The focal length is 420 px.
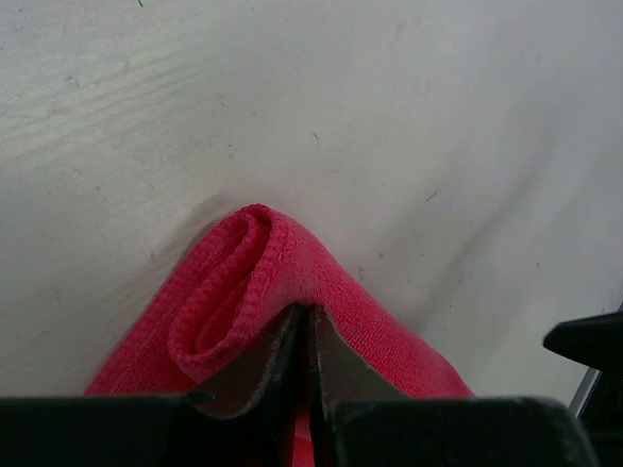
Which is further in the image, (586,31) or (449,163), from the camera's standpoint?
(586,31)

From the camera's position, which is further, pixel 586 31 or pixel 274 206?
pixel 586 31

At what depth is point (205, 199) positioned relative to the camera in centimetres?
14.4

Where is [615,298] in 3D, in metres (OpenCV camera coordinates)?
(0.325, 0.069, 0.424)

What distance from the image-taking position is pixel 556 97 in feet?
0.995

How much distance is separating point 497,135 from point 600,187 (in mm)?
194

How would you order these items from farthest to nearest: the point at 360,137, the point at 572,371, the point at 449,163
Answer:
the point at 572,371 → the point at 449,163 → the point at 360,137

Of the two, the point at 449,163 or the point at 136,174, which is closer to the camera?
the point at 136,174

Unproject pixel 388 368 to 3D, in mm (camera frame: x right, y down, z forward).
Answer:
(29, 51, 154)

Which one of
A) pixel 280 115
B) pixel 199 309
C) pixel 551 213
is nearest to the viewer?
pixel 199 309

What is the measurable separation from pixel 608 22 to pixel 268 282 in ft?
1.352

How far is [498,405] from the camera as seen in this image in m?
0.033

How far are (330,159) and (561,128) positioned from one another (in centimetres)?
23.7

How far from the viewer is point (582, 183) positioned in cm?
34.4

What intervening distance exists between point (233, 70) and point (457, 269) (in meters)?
0.165

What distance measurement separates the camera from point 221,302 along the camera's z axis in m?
0.129

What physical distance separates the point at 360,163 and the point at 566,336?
108 millimetres

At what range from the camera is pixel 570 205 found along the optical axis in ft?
1.094

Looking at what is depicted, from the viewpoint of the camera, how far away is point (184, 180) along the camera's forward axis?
0.456ft

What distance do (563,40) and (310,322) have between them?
31.5 centimetres

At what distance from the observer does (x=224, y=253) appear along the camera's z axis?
5.40 inches

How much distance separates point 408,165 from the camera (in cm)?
20.6

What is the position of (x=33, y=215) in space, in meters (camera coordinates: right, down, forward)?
(-0.075, -0.005, 0.115)
